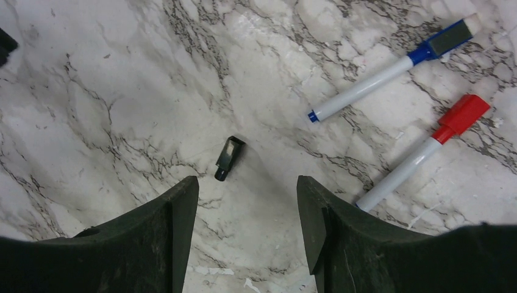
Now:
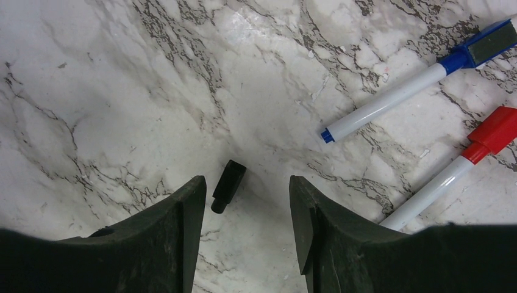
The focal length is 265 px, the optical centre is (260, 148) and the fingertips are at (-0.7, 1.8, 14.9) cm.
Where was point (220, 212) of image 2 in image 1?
[222, 180]
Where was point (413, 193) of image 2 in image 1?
[389, 171]
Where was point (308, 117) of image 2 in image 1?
[298, 101]
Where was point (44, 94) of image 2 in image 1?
[91, 79]
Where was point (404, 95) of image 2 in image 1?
[377, 82]
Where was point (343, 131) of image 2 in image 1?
[326, 113]
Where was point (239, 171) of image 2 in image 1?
[239, 145]
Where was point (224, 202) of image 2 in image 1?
[226, 170]
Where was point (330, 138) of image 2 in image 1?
[315, 118]
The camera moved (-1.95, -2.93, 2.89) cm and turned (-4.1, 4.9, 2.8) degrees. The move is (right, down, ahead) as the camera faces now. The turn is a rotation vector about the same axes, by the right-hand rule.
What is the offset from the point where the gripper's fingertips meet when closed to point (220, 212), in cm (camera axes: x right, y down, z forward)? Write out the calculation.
In image 1: (222, 180)
Lens distortion: small
Without the rotation = (222, 180) rotated by (4.1, -4.9, -2.8) degrees = (200, 164)
Parallax in y = 164 - 212 = -48 px
Pixels from centre = 164 - 148 = 16 px
Depth = (focal length * move down - pixels from centre * move ahead) / parallax = (265 * (-2.93) - 16 * 2.89) / (-48) = (-776.45 - 46.24) / (-48) = -822.69 / (-48) = 17.1 cm
Right of the camera = (x - centre x) * depth / focal length = (220 - 260) * 17.1 / 265 = -2.6 cm
Down from the camera = (y - centre y) * depth / focal length = (212 - 148) * 17.1 / 265 = 4.1 cm
From the fingertips = (right, down, depth) - fingertips = (-2.6, 4.1, 17.1) - (-0.7, 1.8, 14.9) = (-1.9, 2.3, 2.2) cm
Between the fingers? no
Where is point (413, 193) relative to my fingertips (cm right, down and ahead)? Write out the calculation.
In image 1: (389, 171)
Lens distortion: small
Without the rotation = (389, 171) rotated by (4.1, -4.9, -2.8) degrees = (362, 146)
Parallax in x = 362 - 413 = -51 px
Pixels from centre = 362 - 260 = 102 px
Depth = (focal length * move right - pixels from centre * move ahead) / parallax = (265 * (-1.95) - 102 * 2.89) / (-51) = (-516.75 - 294.78) / (-51) = -811.53 / (-51) = 15.9 cm
Right of the camera = (x - centre x) * depth / focal length = (413 - 260) * 15.9 / 265 = 9.2 cm
Down from the camera = (y - centre y) * depth / focal length = (193 - 148) * 15.9 / 265 = 2.7 cm
From the fingertips = (right, down, depth) - fingertips = (9.2, 2.7, 15.9) - (-0.7, 1.8, 14.9) = (9.9, 0.9, 1.0) cm
Between the fingers? no
